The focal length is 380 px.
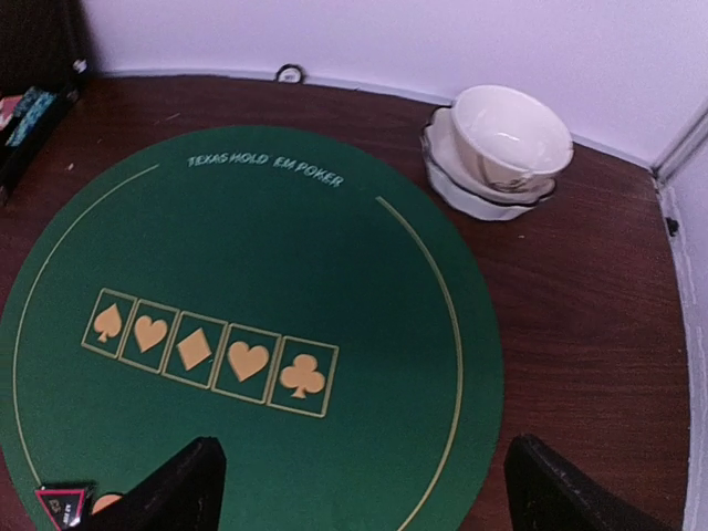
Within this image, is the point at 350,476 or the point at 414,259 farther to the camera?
the point at 414,259

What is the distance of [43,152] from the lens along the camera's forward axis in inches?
14.44

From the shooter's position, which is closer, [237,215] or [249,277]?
[249,277]

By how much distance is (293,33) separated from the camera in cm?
38.8

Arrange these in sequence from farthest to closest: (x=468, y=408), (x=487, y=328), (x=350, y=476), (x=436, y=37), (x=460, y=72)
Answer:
(x=460, y=72) > (x=436, y=37) > (x=487, y=328) > (x=468, y=408) > (x=350, y=476)

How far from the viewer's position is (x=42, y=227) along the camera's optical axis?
0.316m

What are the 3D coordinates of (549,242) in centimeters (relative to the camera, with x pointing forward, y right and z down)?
(33.9, 18.8, -2.0)

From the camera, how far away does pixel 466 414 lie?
0.264 metres

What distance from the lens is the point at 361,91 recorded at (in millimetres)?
419

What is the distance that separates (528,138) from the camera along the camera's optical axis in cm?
33.7

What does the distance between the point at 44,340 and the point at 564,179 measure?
57.1 cm

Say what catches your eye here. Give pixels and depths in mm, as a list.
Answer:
- brown table (586,332): 299 mm
- round green mat (365,277): 310 mm

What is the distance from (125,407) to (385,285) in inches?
9.43

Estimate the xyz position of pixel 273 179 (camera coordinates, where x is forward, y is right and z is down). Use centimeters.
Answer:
(34.9, -8.2, -8.0)

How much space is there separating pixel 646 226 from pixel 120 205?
59.7 cm

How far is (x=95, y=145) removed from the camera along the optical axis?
1.215 ft

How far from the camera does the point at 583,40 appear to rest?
311 millimetres

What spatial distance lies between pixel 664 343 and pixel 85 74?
871 millimetres
